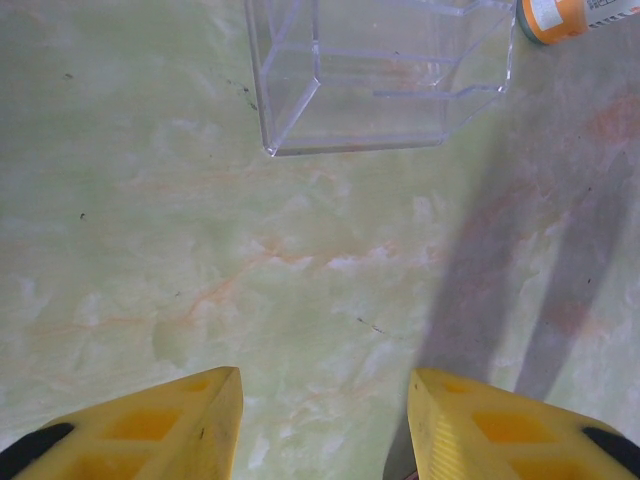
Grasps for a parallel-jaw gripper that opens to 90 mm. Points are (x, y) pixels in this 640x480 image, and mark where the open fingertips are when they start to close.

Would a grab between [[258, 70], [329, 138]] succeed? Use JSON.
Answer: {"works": true}

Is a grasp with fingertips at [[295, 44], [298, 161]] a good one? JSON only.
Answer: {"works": false, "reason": "slips"}

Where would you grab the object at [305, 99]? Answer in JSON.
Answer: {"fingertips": [[265, 99], [318, 123]]}

